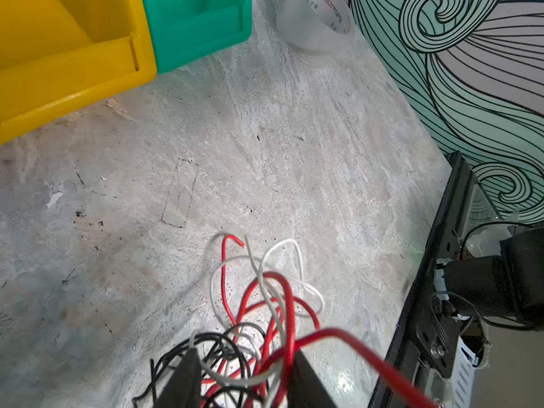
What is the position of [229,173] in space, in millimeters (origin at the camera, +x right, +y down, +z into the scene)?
(-40, -26, 237)

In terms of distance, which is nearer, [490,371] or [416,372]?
[416,372]

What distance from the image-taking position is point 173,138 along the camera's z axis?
0.704 feet

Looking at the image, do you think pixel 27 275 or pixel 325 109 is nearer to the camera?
pixel 27 275

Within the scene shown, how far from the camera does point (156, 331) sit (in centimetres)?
16.6

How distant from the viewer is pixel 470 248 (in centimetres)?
45.0

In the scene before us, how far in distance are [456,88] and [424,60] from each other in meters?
0.074

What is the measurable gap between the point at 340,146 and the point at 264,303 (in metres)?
0.214

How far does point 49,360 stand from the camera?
13.1 cm

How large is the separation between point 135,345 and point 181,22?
0.216 meters

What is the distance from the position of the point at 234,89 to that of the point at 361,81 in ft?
0.820

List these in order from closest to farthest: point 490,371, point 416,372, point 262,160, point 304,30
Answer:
point 262,160 → point 416,372 → point 304,30 → point 490,371

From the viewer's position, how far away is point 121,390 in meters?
0.146

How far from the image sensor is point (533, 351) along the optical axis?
0.468 meters

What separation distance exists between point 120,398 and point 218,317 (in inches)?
2.92

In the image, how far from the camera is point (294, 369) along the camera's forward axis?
83mm

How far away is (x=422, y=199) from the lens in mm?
429

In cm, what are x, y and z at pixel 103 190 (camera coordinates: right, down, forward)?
(-11.8, -0.8, 17.1)

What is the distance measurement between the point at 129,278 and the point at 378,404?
0.247 m

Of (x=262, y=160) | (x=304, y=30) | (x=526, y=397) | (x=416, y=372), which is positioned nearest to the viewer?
(x=262, y=160)

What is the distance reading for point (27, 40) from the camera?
0.548 feet

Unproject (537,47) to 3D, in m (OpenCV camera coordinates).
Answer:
(0.399, -0.223, 0.454)

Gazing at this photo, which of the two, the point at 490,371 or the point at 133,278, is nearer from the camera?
the point at 133,278
